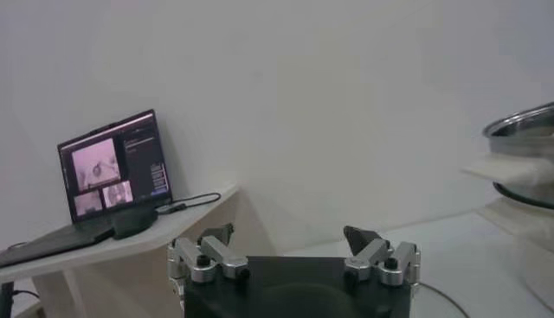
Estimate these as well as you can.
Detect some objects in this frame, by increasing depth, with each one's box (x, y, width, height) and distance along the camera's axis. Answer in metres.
black cable: [493, 182, 61, 27]; 0.350 m
black cable: [157, 193, 65, 21]; 0.634 m
black laptop: [0, 110, 172, 158]; 0.792 m

